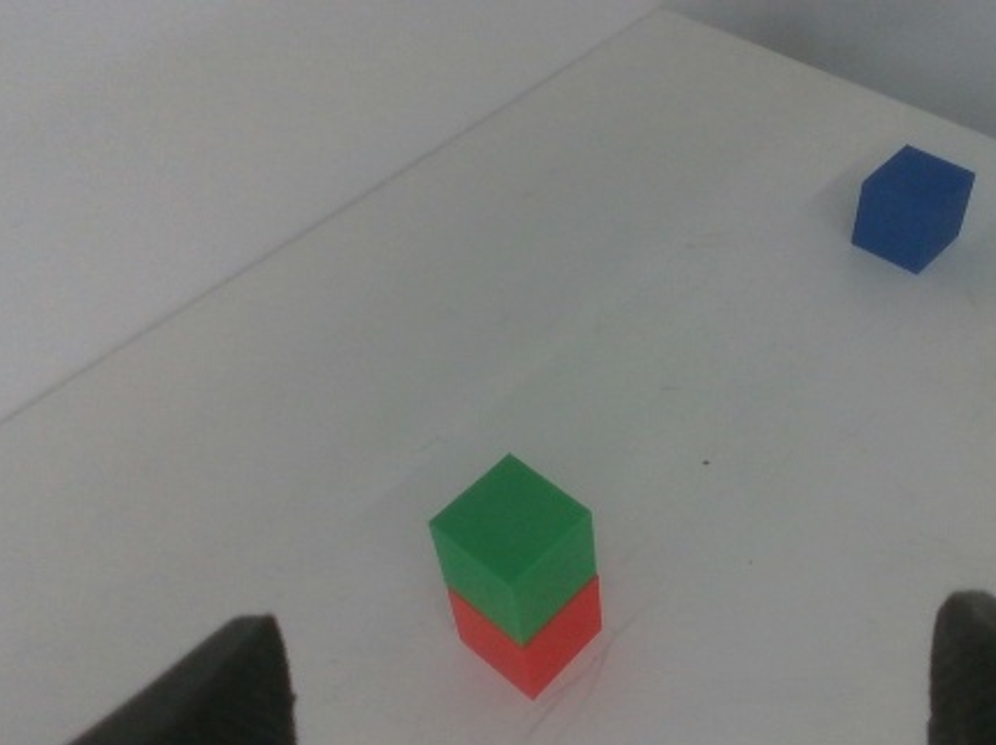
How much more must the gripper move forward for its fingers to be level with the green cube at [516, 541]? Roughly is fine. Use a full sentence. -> The gripper's remaining advance to be level with the green cube at [516, 541] is 30 cm.
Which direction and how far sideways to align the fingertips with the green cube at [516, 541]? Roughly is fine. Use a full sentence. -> Lining my fingers up with the green cube at [516, 541] takes a sideways move of 3 cm left.
